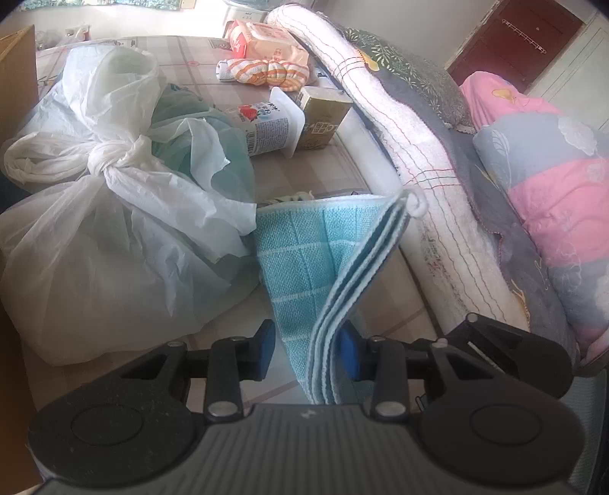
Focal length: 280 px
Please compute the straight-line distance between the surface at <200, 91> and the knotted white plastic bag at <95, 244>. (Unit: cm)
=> about 28.0 centimetres
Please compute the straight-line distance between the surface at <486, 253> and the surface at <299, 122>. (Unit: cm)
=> about 24.5 centimetres
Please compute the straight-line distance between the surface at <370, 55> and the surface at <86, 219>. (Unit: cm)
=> about 50.7 centimetres
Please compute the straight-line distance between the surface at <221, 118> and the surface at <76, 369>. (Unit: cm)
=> about 19.0 centimetres
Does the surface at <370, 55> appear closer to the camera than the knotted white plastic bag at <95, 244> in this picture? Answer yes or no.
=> no
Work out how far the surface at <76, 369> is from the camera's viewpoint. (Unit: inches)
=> about 5.0 inches
